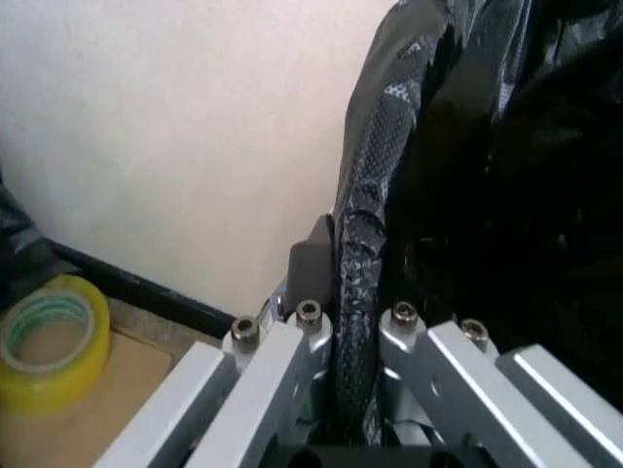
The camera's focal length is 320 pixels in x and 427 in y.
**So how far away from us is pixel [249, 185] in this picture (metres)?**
About 0.419m

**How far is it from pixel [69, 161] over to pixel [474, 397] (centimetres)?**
About 51.9cm

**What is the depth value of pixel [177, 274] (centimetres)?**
About 49.8cm

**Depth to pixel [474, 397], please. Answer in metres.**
About 0.066m

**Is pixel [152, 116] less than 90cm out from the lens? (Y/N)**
Y

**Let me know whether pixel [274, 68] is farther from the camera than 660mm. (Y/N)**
N

